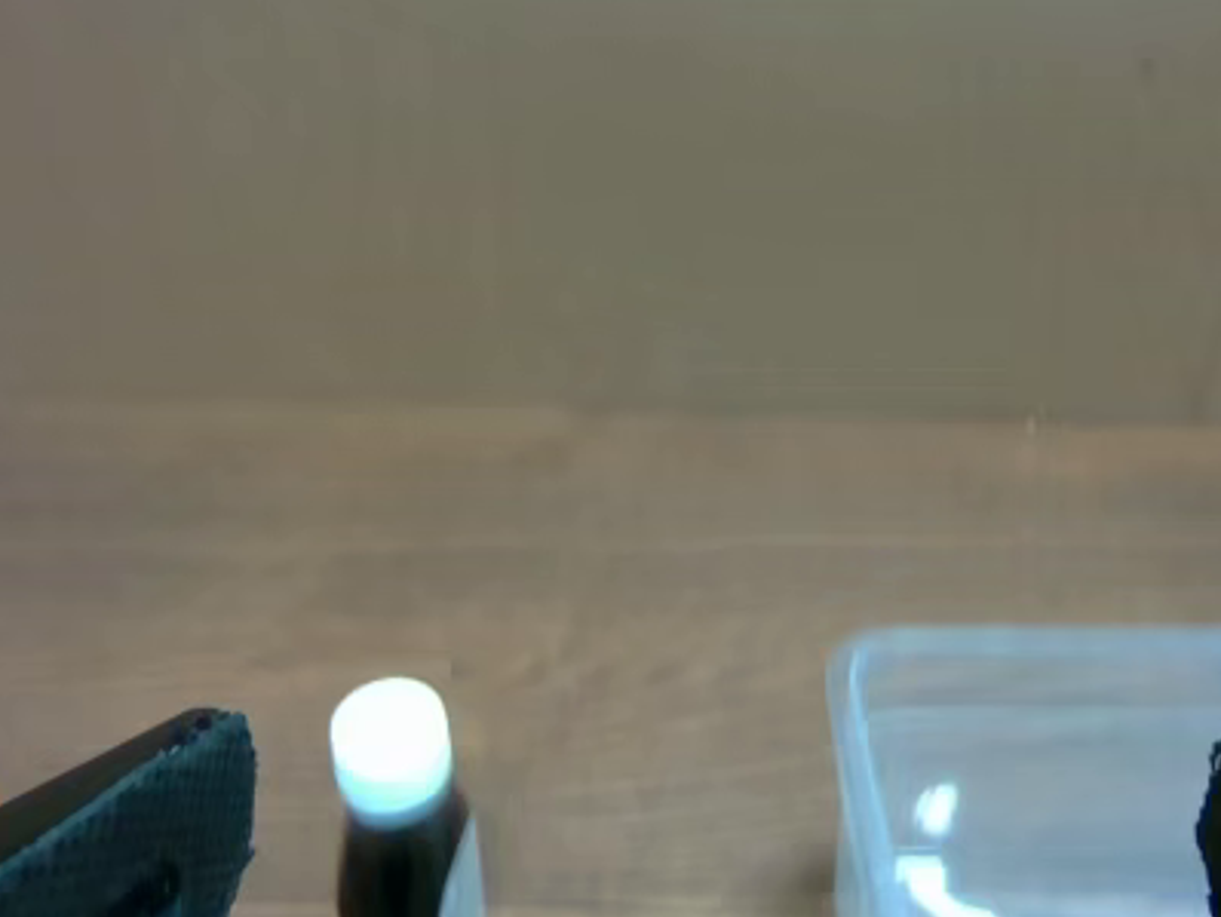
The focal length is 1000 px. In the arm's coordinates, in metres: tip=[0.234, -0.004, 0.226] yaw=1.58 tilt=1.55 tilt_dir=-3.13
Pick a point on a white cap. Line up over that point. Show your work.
White cap: at (391, 719)
Going straight down, the gripper lands: below the image
Offset right in the image ≈ -0.081 m
Offset up in the image ≈ 0.129 m
Image right, in the arm's axes = (cos(yaw), sin(yaw)) = (cos(1.58), sin(1.58)) = (-0.009, 1.000)
Image up, in the arm's axes = (-sin(yaw), cos(yaw)) = (-1.000, -0.009)
Move = offset right × image right + offset up × image up = -0.081 × (-0.009, 1.000) + 0.129 × (-1.000, -0.009) = (-0.128, -0.082) m
Target = tip + move = (0.234, -0.004) + (-0.128, -0.082) = (0.106, -0.086) m
Length of the move = √((-0.128)² + (-0.082)²) = 0.152 m
Already lined up (within 0.02 m)? 0.152 ≥ 0.02, so no
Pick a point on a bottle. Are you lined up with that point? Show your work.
Bottle: at (409, 860)
Going straight down, the gripper lands: below the image
Offset right in the image ≈ -0.074 m
Offset up in the image ≈ 0.111 m
Image right, in the arm's axes = (cos(yaw), sin(yaw)) = (cos(1.58), sin(1.58)) = (-0.009, 1.000)
Image up, in the arm's axes = (-sin(yaw), cos(yaw)) = (-1.000, -0.009)
Move = offset right × image right + offset up × image up = -0.074 × (-0.009, 1.000) + 0.111 × (-1.000, -0.009) = (-0.110, -0.075) m
Target = tip + move = (0.234, -0.004) + (-0.110, -0.075) = (0.124, -0.079) m
Length of the move = √((-0.110)² + (-0.075)²) = 0.133 m
Lined up (within 0.02 m)? 0.133 ≥ 0.02, so no
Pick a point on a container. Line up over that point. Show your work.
Container: at (1023, 734)
Going straight down, the gripper lands: below the image
Offset right in the image ≈ 0.112 m
Offset up in the image ≈ 0.180 m
Image right, in the arm's axes = (cos(yaw), sin(yaw)) = (cos(1.58), sin(1.58)) = (-0.009, 1.000)
Image up, in the arm's axes = (-sin(yaw), cos(yaw)) = (-1.000, -0.009)
Move = offset right × image right + offset up × image up = 0.112 × (-0.009, 1.000) + 0.180 × (-1.000, -0.009) = (-0.181, 0.110) m
Target = tip + move = (0.234, -0.004) + (-0.181, 0.110) = (0.053, 0.106) m
Length of the move = √((-0.181)² + 0.110²) = 0.212 m
Already lined up (within 0.02 m)? 0.212 ≥ 0.02, so no
